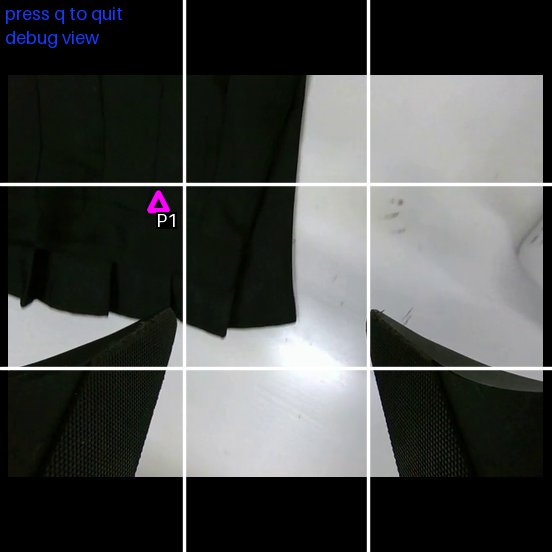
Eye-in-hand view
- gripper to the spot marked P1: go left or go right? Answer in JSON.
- {"value": "left"}
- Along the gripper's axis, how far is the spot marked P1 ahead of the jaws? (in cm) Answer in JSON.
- {"value_cm": 12.0}
